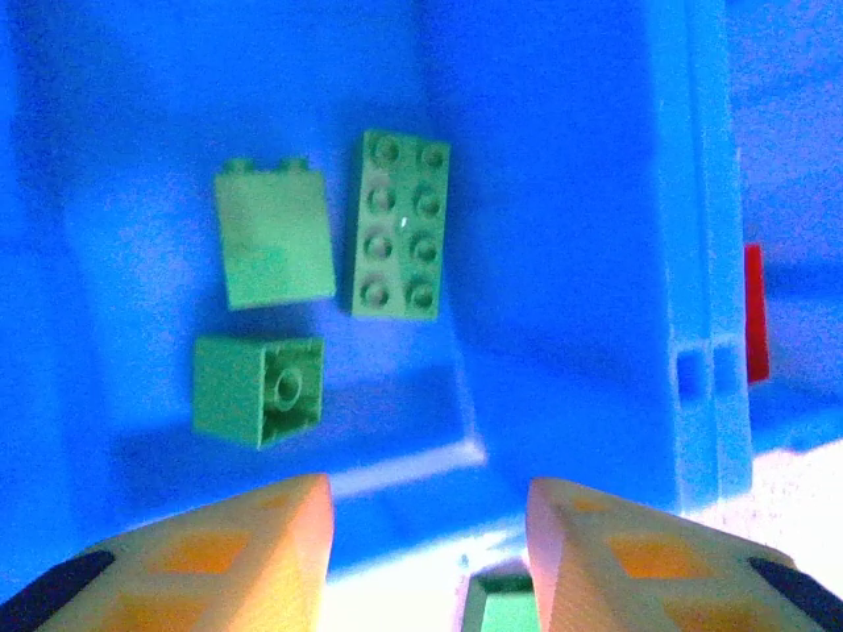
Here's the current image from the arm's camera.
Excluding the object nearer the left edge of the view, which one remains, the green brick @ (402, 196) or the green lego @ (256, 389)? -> the green brick
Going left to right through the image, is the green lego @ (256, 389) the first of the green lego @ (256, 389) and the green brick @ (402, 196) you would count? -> yes
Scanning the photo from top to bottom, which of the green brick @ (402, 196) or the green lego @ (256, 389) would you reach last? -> the green lego
